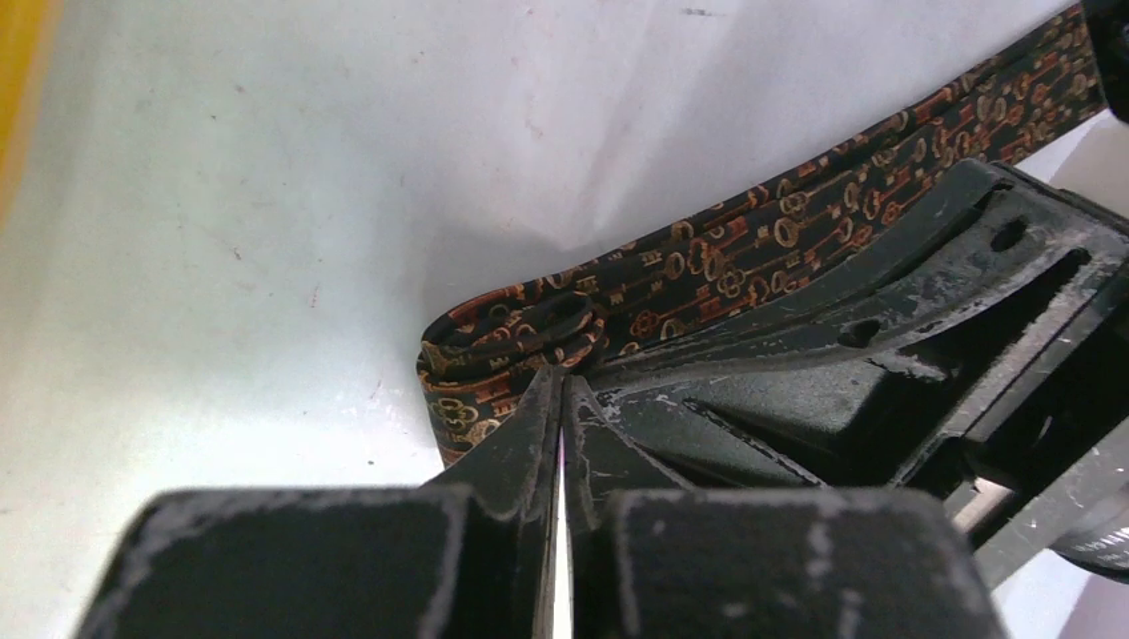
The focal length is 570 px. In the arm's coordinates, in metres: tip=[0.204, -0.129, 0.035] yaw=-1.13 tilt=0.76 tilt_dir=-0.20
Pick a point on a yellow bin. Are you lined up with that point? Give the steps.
Yellow bin: at (29, 63)
Going straight down, the gripper lands at: (509, 352)
Offset right in the picture ≈ -0.096 m
Offset up in the picture ≈ 0.075 m
Picture right, in the arm's axes = (cos(yaw), sin(yaw)) = (cos(-1.13), sin(-1.13)) = (0.427, -0.904)
Picture up, in the arm's axes = (-sin(yaw), cos(yaw)) = (0.904, 0.427)
Move = offset right × picture right + offset up × picture up = -0.096 × (0.427, -0.904) + 0.075 × (0.904, 0.427) = (0.027, 0.119) m
Goal = tip + move = (0.204, -0.129) + (0.027, 0.119) = (0.231, -0.010) m
Distance to move = √(0.027² + 0.119²) = 0.122 m
Lined up (within 0.02 m)? 0.122 ≥ 0.02, so no
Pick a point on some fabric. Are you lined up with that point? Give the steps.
Fabric: at (731, 258)
Going straight down, the gripper lands at: (509, 352)
Offset right in the picture ≈ 0.078 m
Offset up in the picture ≈ 0.024 m
Picture right, in the arm's axes = (cos(yaw), sin(yaw)) = (cos(-1.13), sin(-1.13)) = (0.427, -0.904)
Picture up, in the arm's axes = (-sin(yaw), cos(yaw)) = (0.904, 0.427)
Move = offset right × picture right + offset up × picture up = 0.078 × (0.427, -0.904) + 0.024 × (0.904, 0.427) = (0.055, -0.060) m
Goal = tip + move = (0.204, -0.129) + (0.055, -0.060) = (0.259, -0.189) m
Distance to move = √(0.055² + (-0.060)²) = 0.081 m
Lined up (within 0.02 m)? 0.081 ≥ 0.02, so no
